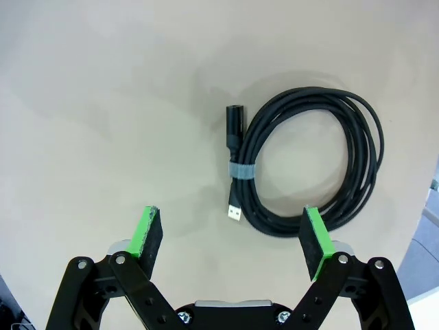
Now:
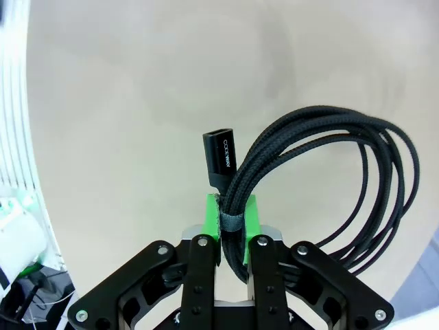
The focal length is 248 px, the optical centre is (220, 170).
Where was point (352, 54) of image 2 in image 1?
out of view
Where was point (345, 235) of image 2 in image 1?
[298, 132]
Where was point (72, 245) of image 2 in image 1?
out of view
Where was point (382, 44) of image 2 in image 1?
out of view
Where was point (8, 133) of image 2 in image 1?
out of view
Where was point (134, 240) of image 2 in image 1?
[21, 169]
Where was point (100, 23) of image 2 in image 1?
out of view
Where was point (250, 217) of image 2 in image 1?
moved
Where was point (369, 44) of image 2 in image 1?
out of view
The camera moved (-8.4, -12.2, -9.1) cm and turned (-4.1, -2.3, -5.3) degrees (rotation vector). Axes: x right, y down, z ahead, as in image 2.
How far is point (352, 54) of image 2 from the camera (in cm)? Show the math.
Same point in image 1: out of view, so can't triangulate
Depth by eye ≈ 19.6 cm
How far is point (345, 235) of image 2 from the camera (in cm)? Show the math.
Same point in image 1: (298, 132)
Lens distortion: too large to triangulate
Depth by eye ≈ 28.3 cm
